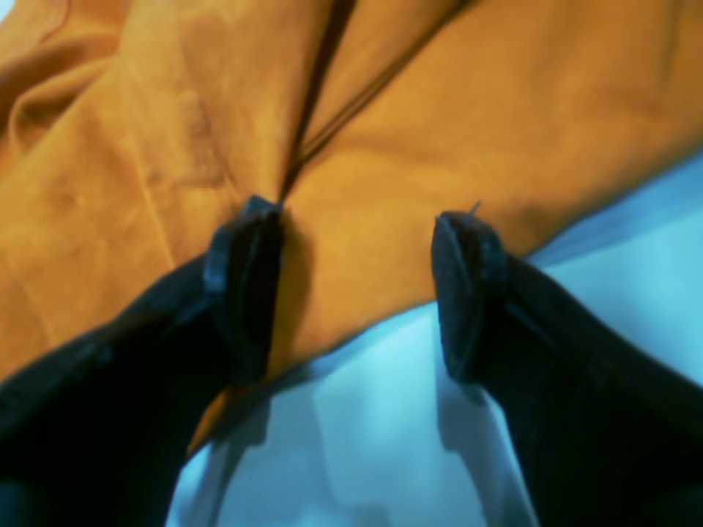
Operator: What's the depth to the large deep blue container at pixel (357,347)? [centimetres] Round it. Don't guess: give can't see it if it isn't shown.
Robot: can't see it
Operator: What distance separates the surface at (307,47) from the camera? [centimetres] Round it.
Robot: 11
